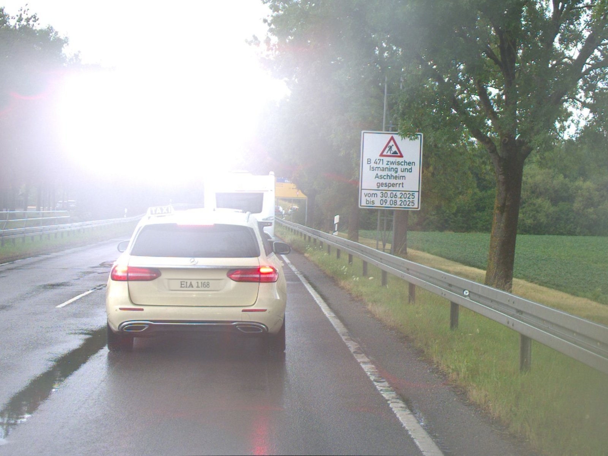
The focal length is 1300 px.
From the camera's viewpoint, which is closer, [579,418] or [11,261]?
[579,418]

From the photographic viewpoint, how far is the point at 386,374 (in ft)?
39.5

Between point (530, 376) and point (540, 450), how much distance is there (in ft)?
10.7

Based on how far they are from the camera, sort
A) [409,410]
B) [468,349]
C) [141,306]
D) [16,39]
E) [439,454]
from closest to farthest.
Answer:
[439,454] < [409,410] < [141,306] < [468,349] < [16,39]

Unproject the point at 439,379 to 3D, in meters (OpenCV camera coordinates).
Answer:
(1.21, 1.34, 11.63)

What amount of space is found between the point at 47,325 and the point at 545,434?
363 inches

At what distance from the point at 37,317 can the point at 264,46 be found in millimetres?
32195

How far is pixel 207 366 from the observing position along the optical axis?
1246cm

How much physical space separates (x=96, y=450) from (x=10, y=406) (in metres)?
1.84

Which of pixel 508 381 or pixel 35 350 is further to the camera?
pixel 35 350

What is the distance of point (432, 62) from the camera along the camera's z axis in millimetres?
28934

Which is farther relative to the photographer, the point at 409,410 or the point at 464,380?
the point at 464,380

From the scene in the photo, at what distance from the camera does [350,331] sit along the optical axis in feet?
52.6

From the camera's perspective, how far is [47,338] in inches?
586

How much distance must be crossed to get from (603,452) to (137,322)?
5615mm

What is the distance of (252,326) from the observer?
40.6 feet

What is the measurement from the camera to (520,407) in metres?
9.55

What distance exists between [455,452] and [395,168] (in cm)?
3431

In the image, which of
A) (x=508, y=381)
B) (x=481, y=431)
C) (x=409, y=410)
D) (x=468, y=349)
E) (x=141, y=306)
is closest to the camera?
(x=481, y=431)

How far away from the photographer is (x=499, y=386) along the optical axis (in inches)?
415

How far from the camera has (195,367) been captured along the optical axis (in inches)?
487

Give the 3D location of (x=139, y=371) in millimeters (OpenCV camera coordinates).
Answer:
(-1534, 1330, 12141)

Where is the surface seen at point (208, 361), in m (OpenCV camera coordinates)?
(-0.91, 1.27, 12.46)
